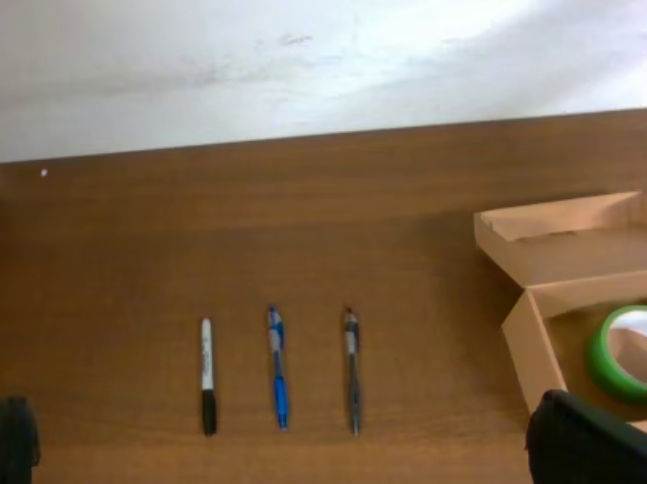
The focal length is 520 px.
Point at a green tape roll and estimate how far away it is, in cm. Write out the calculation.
Location: (641, 318)
Endpoints: (645, 306), (645, 402)
Size in the image = 402 - 306 = 96 px
Physical size ≈ 9.7 cm
Depth = focal length · physical size / size in the image = 520 · 9.7 / 96 = 52.5 cm
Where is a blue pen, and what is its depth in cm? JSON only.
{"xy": [276, 323], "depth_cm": 61.3}
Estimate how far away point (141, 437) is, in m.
0.571
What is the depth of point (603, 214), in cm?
61.2
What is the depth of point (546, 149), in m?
0.695
